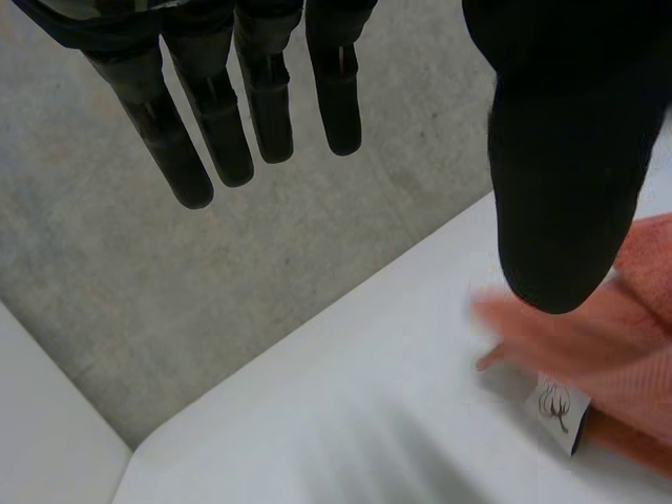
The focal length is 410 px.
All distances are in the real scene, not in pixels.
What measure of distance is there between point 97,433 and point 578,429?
1.980ft

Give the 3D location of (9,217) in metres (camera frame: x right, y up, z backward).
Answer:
(-0.454, 0.052, -0.567)

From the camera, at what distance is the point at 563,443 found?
0.750 ft

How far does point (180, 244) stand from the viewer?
0.623m

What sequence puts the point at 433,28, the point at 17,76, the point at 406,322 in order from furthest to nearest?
the point at 433,28 > the point at 17,76 > the point at 406,322

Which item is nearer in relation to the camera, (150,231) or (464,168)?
(150,231)

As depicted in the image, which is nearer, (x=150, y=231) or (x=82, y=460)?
(x=82, y=460)

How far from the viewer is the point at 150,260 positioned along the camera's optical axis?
2.019 ft

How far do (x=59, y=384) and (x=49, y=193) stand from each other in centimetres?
26.8

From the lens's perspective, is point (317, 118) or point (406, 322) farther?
point (317, 118)

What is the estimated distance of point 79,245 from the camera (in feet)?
1.937

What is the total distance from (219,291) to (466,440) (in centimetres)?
46.5

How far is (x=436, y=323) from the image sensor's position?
422 mm

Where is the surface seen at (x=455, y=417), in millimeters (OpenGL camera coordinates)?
(84, -115, -292)

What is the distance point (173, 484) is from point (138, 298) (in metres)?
0.278

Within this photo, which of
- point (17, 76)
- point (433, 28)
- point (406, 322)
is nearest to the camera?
point (406, 322)

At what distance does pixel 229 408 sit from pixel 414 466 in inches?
13.16

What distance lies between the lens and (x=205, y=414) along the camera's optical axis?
577 millimetres

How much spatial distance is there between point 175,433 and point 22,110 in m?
0.492

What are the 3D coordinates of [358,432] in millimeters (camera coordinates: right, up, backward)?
(18, -149, -347)

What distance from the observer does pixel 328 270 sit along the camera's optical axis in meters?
0.682

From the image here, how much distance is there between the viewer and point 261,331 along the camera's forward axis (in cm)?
66.6

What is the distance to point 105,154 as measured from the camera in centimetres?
58.7
